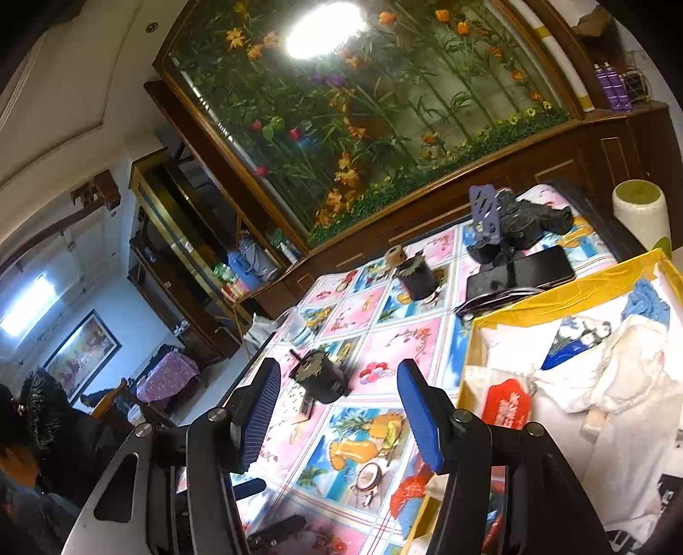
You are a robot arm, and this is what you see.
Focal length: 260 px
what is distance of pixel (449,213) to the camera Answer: around 116.1 cm
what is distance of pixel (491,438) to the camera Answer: around 6.1 cm
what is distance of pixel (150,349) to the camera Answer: around 390.1 cm
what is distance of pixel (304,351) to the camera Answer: around 56.3 cm
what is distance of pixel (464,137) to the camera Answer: around 98.1 cm
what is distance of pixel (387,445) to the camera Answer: around 24.2 cm
